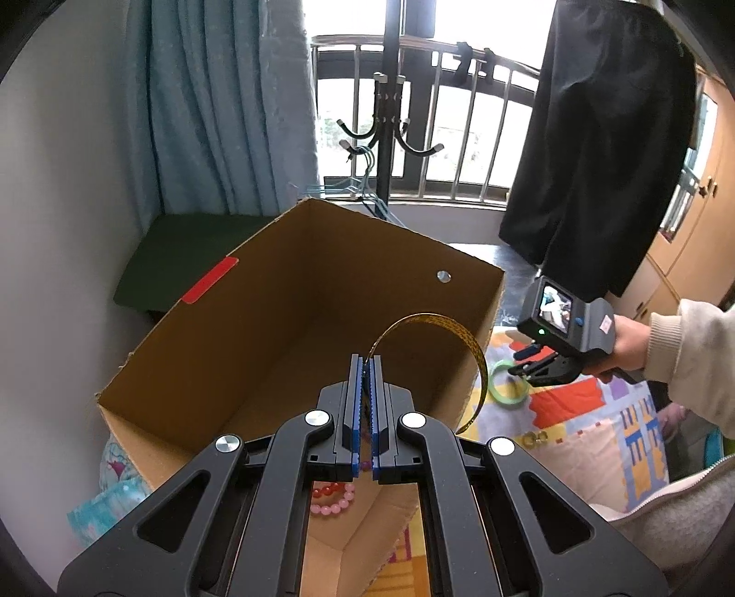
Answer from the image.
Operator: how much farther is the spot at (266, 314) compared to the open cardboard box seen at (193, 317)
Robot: The spot at (266, 314) is 104 mm farther back.
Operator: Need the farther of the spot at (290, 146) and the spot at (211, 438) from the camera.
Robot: The spot at (290, 146) is more distant.
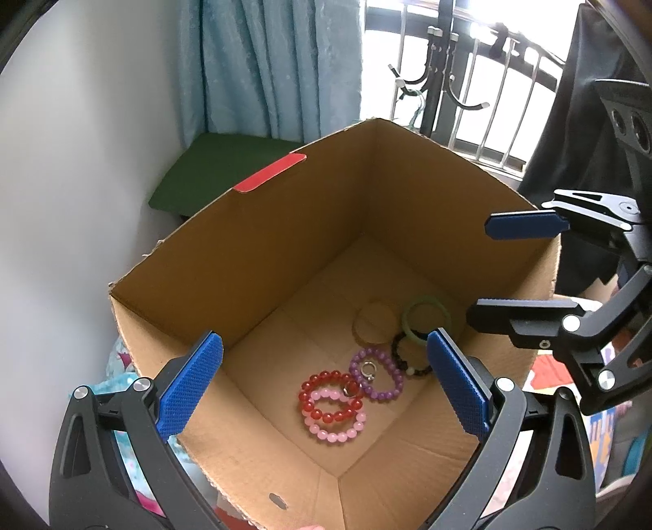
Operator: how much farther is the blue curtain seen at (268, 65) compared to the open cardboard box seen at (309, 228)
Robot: The blue curtain seen at (268, 65) is 239 mm farther back.
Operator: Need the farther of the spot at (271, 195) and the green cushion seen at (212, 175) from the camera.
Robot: The green cushion seen at (212, 175) is more distant.
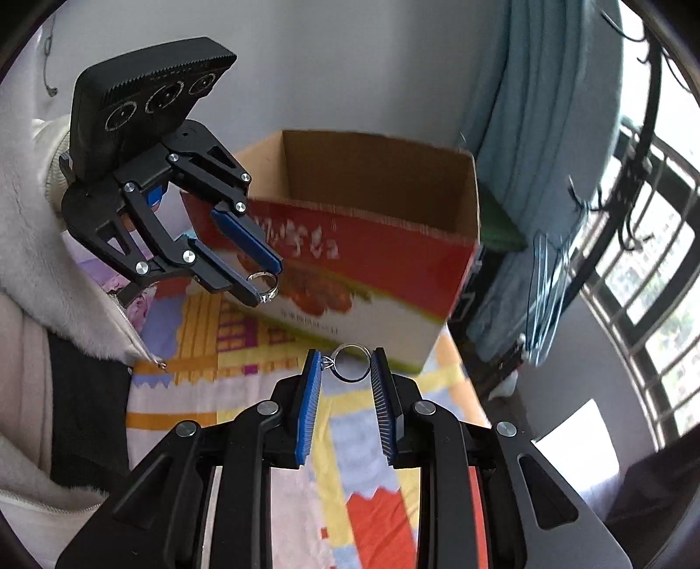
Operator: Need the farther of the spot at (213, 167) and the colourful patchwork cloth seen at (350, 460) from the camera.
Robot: The colourful patchwork cloth seen at (350, 460) is more distant.
